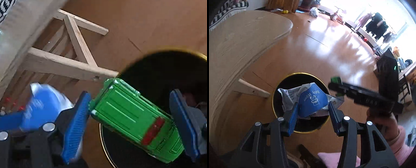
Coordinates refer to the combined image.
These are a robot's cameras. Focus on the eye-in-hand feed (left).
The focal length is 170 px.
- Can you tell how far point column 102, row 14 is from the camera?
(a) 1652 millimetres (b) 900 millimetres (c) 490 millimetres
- (b) 900 millimetres
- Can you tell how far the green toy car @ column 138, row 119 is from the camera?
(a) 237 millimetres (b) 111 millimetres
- (b) 111 millimetres
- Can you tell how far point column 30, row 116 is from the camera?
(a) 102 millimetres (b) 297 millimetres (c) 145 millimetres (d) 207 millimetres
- (c) 145 millimetres
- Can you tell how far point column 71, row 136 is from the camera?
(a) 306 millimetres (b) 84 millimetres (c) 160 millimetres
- (b) 84 millimetres
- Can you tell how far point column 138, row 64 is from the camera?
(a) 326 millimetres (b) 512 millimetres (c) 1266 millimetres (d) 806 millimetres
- (a) 326 millimetres
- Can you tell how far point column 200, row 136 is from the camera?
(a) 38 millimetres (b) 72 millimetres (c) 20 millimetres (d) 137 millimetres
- (b) 72 millimetres
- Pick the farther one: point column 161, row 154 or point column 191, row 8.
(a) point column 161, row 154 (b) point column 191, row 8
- (b) point column 191, row 8
